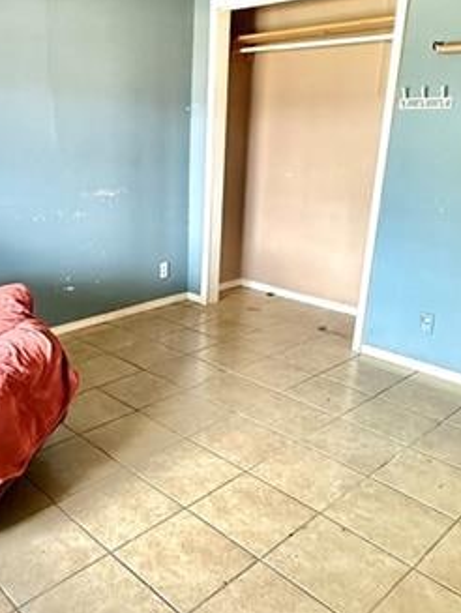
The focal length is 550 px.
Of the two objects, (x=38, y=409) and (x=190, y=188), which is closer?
(x=38, y=409)

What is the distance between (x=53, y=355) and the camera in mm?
2007

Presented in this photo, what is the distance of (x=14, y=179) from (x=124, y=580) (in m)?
2.30

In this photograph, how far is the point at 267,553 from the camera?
1.82 metres

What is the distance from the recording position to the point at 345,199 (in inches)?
163

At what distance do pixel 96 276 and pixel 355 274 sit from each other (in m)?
1.88

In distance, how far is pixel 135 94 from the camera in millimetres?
3568

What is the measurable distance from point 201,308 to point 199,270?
0.96ft

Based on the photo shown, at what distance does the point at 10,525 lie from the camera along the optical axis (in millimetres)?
1821

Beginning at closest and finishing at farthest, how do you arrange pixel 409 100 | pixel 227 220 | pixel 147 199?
pixel 409 100, pixel 147 199, pixel 227 220

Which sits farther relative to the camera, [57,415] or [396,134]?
[396,134]

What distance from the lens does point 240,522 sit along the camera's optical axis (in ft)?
6.40

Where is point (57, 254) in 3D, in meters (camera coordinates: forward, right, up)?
(3.34, -1.12, 0.33)

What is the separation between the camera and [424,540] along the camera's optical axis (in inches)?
77.4

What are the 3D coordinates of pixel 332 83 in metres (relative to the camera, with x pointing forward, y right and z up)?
(4.01, 0.66, 1.55)

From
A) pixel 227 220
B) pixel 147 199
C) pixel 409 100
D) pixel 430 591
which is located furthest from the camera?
pixel 227 220

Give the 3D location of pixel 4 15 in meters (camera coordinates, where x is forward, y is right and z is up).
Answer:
(2.83, -1.24, 1.56)

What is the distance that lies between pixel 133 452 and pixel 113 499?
311 mm

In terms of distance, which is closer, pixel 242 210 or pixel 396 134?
pixel 396 134

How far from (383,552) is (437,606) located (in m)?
0.22

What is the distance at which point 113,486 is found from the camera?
2076 millimetres

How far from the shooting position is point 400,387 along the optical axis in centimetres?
310

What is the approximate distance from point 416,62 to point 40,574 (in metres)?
2.91
